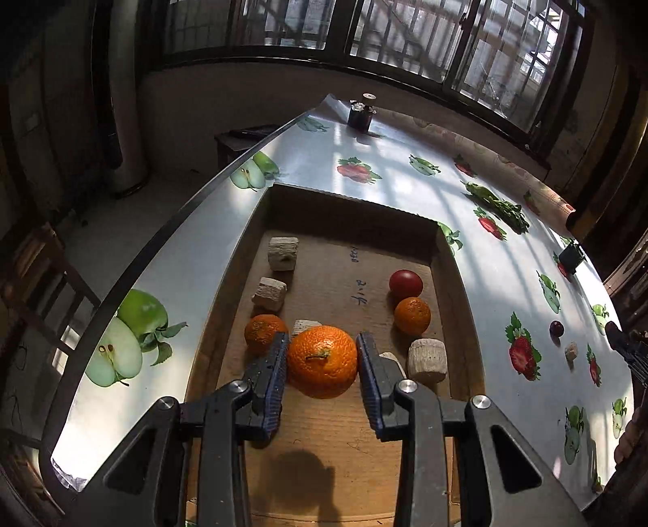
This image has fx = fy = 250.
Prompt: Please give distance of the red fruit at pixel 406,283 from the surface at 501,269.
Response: 21.3 centimeters.

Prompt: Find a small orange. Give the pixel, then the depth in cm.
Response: 412,315, 19.2 centimeters

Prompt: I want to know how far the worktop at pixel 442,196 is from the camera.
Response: 39.5 centimeters.

